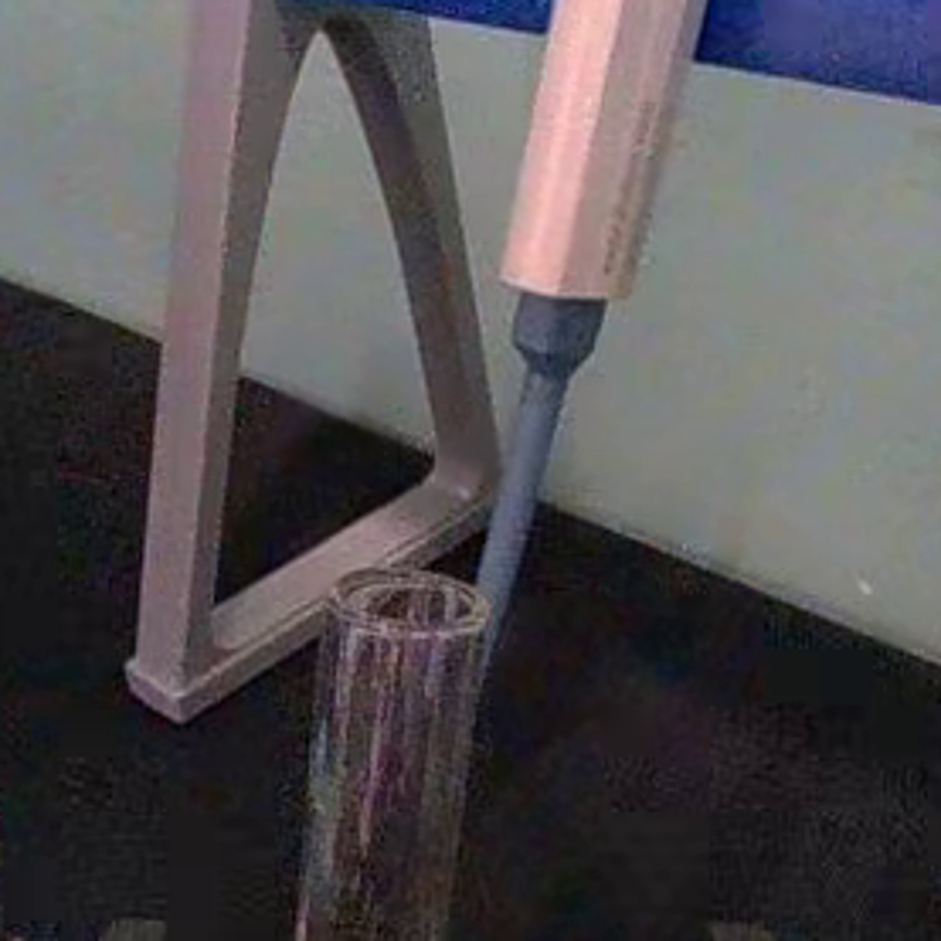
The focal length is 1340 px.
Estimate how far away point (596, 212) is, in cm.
25.3
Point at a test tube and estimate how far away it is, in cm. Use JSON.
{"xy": [402, 640], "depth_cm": 13.7}
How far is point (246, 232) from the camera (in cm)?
35.6
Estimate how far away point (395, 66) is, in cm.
37.3
